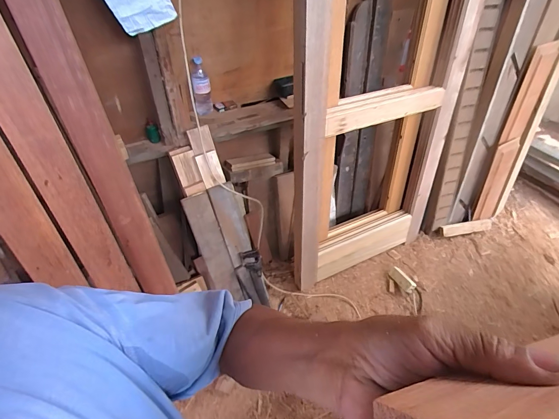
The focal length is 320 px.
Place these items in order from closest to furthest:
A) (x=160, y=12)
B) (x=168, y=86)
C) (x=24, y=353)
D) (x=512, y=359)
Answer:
(x=512, y=359) → (x=24, y=353) → (x=160, y=12) → (x=168, y=86)

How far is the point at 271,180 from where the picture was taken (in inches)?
66.35

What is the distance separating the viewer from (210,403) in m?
1.318

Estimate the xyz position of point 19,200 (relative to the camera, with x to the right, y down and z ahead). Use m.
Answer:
(-0.649, -0.023, 0.801)

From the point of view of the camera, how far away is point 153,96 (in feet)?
4.052

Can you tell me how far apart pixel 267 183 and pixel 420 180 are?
804 millimetres

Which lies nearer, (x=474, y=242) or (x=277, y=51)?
(x=277, y=51)

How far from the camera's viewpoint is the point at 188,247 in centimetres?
153.4

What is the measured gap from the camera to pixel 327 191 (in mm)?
1515

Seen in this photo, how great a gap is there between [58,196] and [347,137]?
1321mm

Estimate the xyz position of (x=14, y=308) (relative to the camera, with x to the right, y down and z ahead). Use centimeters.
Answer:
(-17.7, 6.6, 21.4)

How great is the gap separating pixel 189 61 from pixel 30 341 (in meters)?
1.278

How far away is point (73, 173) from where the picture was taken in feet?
2.856

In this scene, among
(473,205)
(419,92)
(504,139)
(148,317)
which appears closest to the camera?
(148,317)

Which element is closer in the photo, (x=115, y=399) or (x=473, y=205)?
(x=115, y=399)

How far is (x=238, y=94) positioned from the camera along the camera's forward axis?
4.954 ft

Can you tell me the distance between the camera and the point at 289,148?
69.36 inches

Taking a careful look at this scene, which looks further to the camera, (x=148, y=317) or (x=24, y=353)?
(x=148, y=317)

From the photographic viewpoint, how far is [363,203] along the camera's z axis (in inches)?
74.48

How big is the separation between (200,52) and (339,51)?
0.559 meters

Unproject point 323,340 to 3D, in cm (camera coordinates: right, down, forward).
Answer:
(3.4, 9.9, 24.3)

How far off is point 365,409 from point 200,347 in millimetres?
180

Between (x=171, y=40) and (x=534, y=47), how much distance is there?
155.0cm
